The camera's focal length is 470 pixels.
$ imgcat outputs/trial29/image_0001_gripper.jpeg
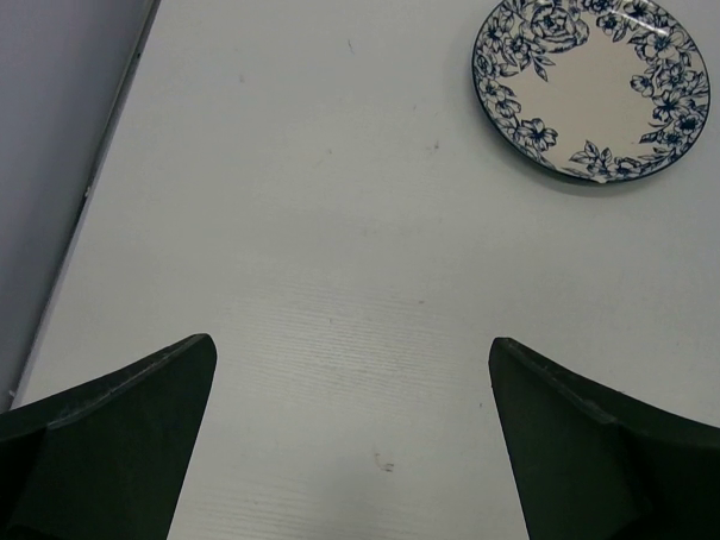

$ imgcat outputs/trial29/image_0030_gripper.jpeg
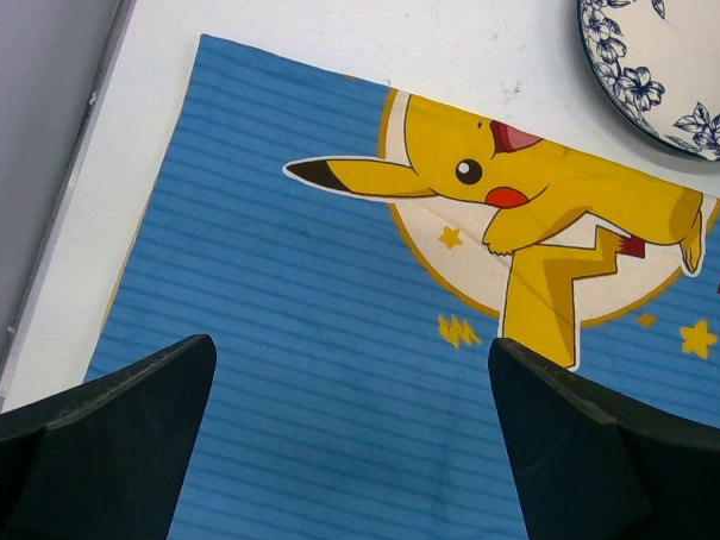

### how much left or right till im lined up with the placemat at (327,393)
Something like 0.9 inches to the left.

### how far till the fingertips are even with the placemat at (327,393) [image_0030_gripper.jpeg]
I'd say 2.6 inches.

